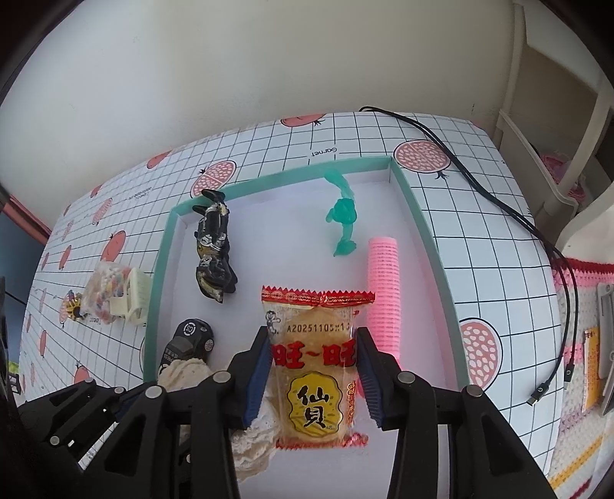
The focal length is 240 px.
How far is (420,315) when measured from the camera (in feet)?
0.51

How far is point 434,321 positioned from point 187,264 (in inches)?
8.94

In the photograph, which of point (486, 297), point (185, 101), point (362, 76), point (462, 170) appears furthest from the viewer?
point (185, 101)

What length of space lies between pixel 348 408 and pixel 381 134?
0.29m

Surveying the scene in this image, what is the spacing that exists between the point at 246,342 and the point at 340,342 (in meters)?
0.09

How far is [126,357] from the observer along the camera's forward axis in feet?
0.62

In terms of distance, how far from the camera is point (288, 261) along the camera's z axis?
194 millimetres

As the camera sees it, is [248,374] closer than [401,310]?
Yes

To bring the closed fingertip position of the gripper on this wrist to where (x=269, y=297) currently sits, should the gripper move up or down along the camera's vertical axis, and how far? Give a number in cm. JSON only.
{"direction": "up", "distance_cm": 2.3}

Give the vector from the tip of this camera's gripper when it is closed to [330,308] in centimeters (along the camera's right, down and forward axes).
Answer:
(0.8, -1.9, -2.0)

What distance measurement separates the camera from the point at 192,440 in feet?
0.16

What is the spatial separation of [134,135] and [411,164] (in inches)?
23.52

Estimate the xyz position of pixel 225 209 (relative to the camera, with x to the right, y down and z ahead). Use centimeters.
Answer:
(-7.2, -5.2, 18.5)

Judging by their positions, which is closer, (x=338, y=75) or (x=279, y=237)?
(x=279, y=237)

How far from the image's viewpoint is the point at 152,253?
9.48 inches

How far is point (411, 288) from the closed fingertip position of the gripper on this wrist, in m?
0.09

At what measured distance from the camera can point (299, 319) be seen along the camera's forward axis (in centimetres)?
11.0

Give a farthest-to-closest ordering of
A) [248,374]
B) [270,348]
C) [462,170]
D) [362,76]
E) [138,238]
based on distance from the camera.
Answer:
[362,76], [138,238], [462,170], [270,348], [248,374]

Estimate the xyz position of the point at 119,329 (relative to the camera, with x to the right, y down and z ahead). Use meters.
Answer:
(-0.229, 0.070, 0.205)

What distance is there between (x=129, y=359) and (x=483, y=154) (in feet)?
1.58

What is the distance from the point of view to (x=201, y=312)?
190mm

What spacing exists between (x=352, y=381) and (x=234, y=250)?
0.514ft

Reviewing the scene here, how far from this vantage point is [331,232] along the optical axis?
0.649ft

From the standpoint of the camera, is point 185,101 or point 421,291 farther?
point 185,101

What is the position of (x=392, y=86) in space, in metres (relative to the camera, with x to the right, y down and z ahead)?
(0.136, -0.309, 0.287)

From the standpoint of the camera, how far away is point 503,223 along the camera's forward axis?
6.76 inches

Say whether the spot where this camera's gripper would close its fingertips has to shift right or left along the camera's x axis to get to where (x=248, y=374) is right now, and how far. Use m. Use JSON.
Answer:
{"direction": "left", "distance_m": 0.025}
